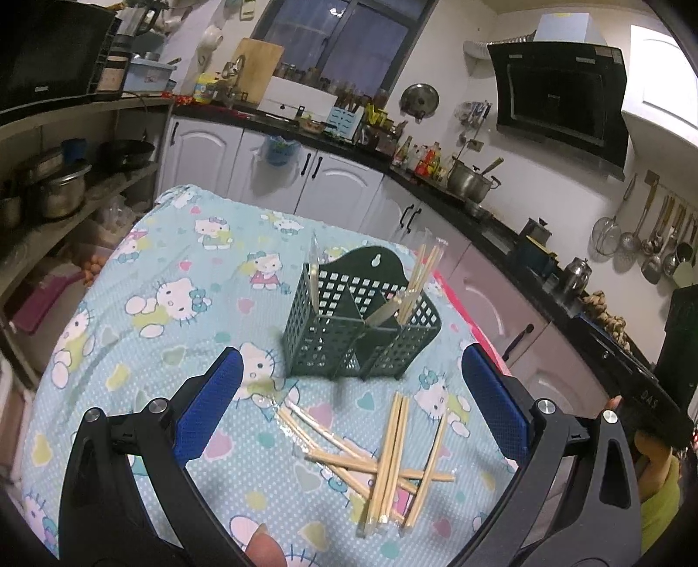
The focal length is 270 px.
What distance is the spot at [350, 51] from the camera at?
about 1479mm

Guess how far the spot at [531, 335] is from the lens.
about 556mm

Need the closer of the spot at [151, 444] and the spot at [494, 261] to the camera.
the spot at [151, 444]

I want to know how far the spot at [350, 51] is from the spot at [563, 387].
about 2263mm

